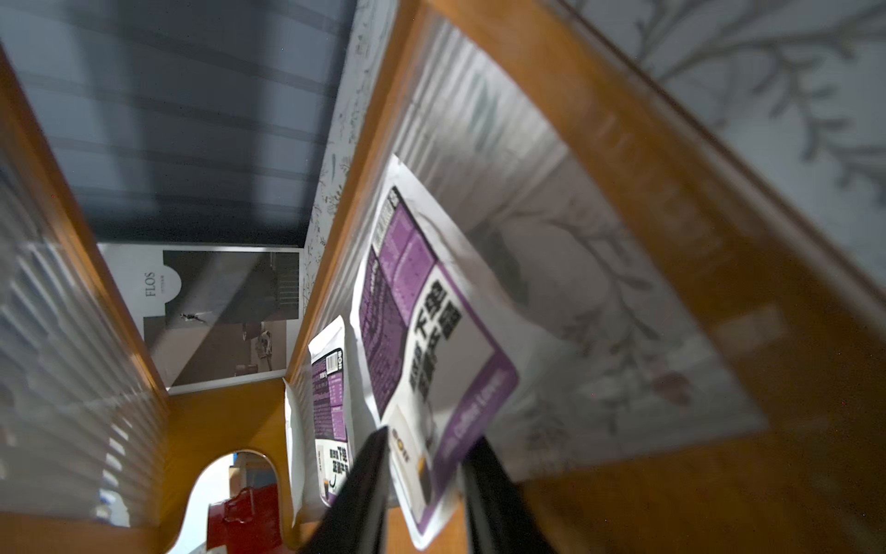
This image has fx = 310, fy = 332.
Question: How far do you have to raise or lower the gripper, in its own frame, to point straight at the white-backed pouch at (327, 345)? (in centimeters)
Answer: Down: 5.9 centimeters

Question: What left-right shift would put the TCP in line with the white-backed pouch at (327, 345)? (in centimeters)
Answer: Left: 7.7 centimeters

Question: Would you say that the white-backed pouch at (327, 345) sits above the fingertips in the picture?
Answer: Yes

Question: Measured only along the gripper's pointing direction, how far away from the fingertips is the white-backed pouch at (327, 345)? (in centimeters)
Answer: ~11.9 centimeters

